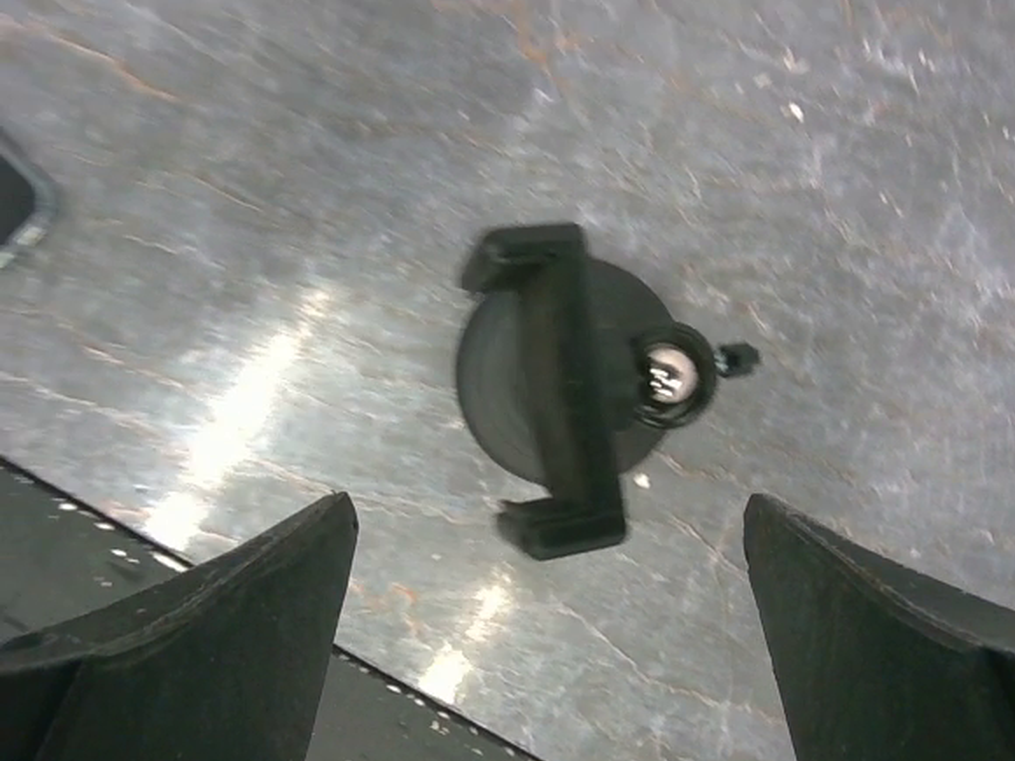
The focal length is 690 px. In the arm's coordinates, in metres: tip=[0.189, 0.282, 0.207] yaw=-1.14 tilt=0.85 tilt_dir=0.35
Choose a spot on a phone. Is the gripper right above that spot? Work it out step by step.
Phone: at (28, 195)
Going straight down, the gripper lands at: (548, 510)
Offset right in the picture ≈ -0.216 m
Offset up in the picture ≈ 0.116 m
Picture right, in the arm's axes = (cos(yaw), sin(yaw)) = (cos(-1.14), sin(-1.14)) = (0.418, -0.909)
Picture up, in the arm's axes = (-sin(yaw), cos(yaw)) = (0.909, 0.418)
Move = offset right · picture right + offset up · picture up = -0.216 · (0.418, -0.909) + 0.116 · (0.909, 0.418) = (0.015, 0.245) m
New position = tip + move = (0.189, 0.282) + (0.015, 0.245) = (0.204, 0.527) m
Length of the move = √(0.015² + 0.245²) = 0.245 m
Lined up (within 0.02 m)? 0.245 ≥ 0.02, so no
